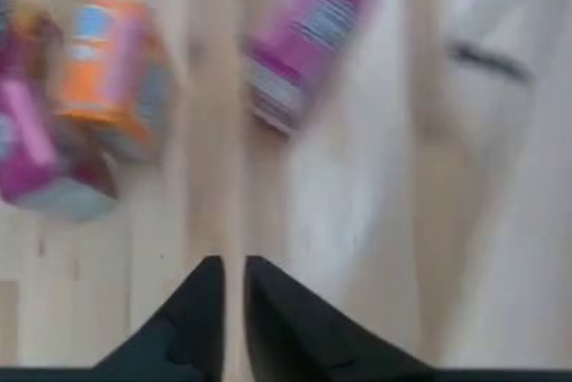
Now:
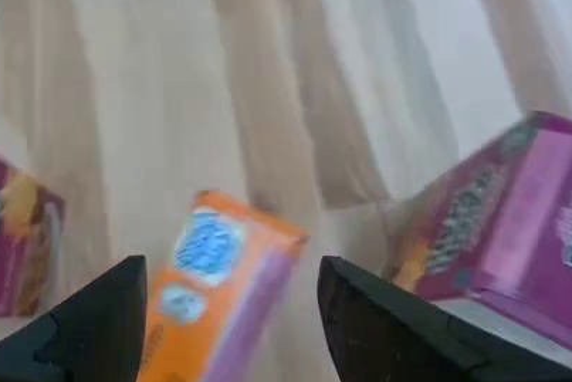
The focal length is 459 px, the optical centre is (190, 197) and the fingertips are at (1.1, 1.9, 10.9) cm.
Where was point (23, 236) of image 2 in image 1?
[28, 39]
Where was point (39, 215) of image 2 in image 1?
[39, 31]
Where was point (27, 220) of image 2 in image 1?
[31, 30]
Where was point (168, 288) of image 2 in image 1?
[73, 45]
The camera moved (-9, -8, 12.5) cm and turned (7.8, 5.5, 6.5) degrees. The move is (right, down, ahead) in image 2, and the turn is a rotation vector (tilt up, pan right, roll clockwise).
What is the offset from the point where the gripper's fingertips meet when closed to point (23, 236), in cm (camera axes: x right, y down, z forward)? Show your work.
Match in image 1: (28, 39)
Lens distortion: small
Corrected for the turn = (28, 39) rotated by (-7.8, -5.5, -6.5) degrees = (-30, 123)
Parallax in y = 123 − 236 = -113 px
Pixels from centre = 123 − 197 = -74 px
Depth = (focal length × move down − pixels from centre × move ahead) / parallax = (459 × (-8) − (-74) × 12.5) / (-113) = (-3672 − (-925)) / (-113) = -2747 / (-113) = 24.3 cm
Right of the camera = (x − centre x) × depth / focal length = (23 − 190) × 24.3 / 459 = -8.8 cm
Down from the camera = (y − centre y) × depth / focal length = (236 − 197) × 24.3 / 459 = 2.1 cm
Offset = (right, down, depth) − fingertips = (-8.8, 2.1, 24.3) − (1.1, 1.9, 10.9) = (-9.9, 0.2, 13.4) cm
Between the fingers? no
